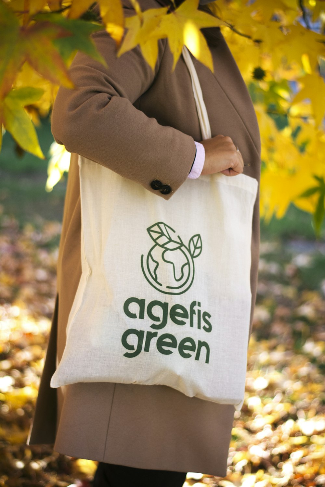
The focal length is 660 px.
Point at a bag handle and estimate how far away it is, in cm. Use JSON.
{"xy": [197, 95], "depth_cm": 133.8}
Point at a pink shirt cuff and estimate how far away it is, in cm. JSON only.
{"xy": [198, 161], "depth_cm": 128.1}
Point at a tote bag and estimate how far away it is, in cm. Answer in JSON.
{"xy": [162, 282], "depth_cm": 127.7}
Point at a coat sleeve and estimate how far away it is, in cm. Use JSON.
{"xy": [118, 119], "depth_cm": 119.6}
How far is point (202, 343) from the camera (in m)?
1.296
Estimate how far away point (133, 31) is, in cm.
112.6
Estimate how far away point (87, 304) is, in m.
1.261
